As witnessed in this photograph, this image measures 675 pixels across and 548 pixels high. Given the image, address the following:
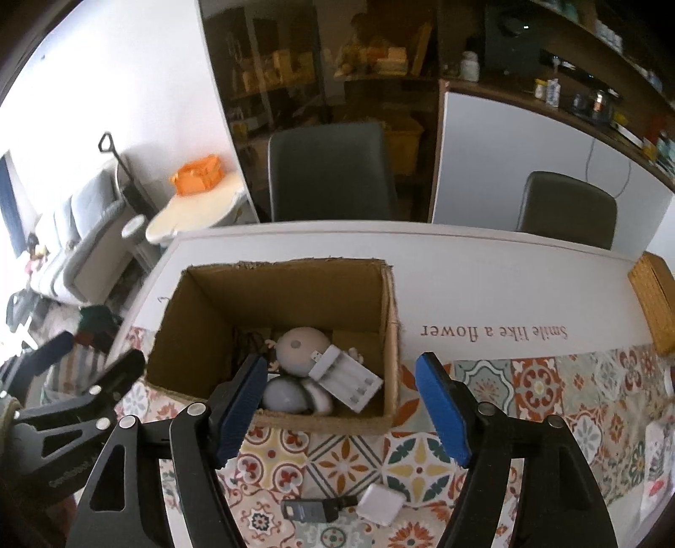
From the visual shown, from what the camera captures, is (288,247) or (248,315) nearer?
(248,315)

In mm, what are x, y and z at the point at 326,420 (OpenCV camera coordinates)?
(-11, 93, 168)

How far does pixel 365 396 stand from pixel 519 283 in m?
0.351

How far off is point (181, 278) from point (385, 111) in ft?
3.149

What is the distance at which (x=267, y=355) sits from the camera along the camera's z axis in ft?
1.055

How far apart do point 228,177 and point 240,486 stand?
152.3cm

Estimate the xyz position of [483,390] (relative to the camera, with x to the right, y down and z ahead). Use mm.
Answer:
(189, 135, 292)

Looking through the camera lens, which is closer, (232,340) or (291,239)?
(232,340)

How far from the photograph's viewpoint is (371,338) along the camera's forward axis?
0.347 m

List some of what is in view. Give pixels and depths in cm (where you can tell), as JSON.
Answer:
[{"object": "small white square block", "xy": [380, 504], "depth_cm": 20.3}, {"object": "brown cardboard box", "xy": [390, 321]}]

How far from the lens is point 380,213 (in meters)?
0.794

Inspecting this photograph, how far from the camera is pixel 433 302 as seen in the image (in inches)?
15.38

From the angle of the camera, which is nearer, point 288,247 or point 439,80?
point 288,247

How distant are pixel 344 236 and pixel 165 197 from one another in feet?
5.903

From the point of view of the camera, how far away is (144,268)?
131.4 cm

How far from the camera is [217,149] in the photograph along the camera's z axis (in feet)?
4.137

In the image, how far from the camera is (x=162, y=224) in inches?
43.93

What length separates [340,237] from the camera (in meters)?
0.501
